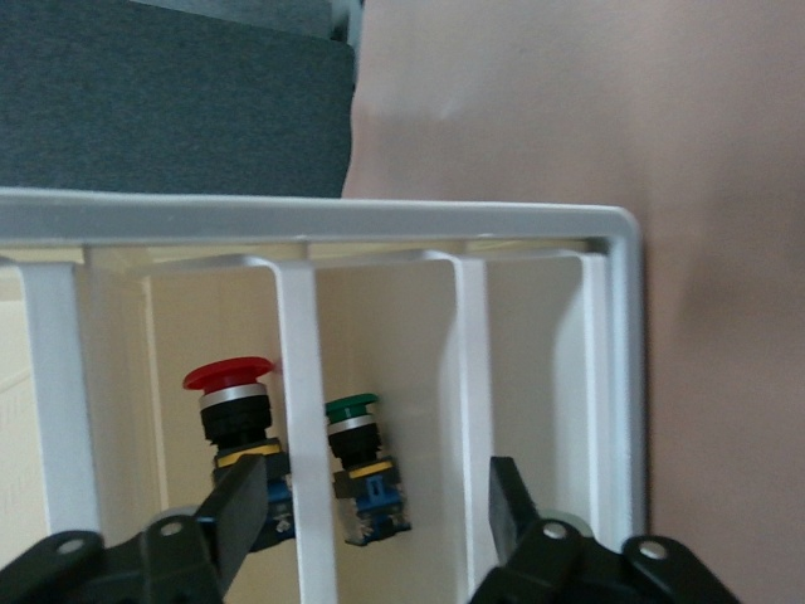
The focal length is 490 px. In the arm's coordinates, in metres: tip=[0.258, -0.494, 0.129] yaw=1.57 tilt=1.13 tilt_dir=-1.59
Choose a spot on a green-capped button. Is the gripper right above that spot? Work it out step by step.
Green-capped button: pixel (357, 466)
Where the gripper would land: (626, 435)
Gap right in the image ≈ -0.086 m
Gap up in the image ≈ -0.027 m
Image right, in the arm's axes = (cos(yaw), sin(yaw)) = (cos(1.57), sin(1.57)) = (0.001, 1.000)
Image up, in the arm's axes = (-sin(yaw), cos(yaw)) = (-1.000, 0.001)
Move = gap right × image right + gap up × image up = -0.086 × (0.001, 1.000) + (-0.027) × (-1.000, 0.001) = (0.027, -0.086) m
Goal = tip + move = (0.258, -0.494) + (0.027, -0.086) = (0.285, -0.580) m
Distance to move = √(0.027² + (-0.086)²) = 0.090 m
Lined up (within 0.02 m)? 0.090 ≥ 0.02, so no
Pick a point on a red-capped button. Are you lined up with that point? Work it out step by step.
Red-capped button: pixel (234, 429)
Where the gripper would land: (626, 435)
Gap right in the image ≈ -0.073 m
Gap up in the image ≈ 0.006 m
Image right, in the arm's axes = (cos(yaw), sin(yaw)) = (cos(1.57), sin(1.57)) = (0.001, 1.000)
Image up, in the arm's axes = (-sin(yaw), cos(yaw)) = (-1.000, 0.001)
Move = gap right × image right + gap up × image up = -0.073 × (0.001, 1.000) + 0.006 × (-1.000, 0.001) = (-0.006, -0.073) m
Goal = tip + move = (0.258, -0.494) + (-0.006, -0.073) = (0.252, -0.567) m
Distance to move = √((-0.006)² + (-0.073)²) = 0.073 m
Lined up (within 0.02 m)? 0.073 ≥ 0.02, so no
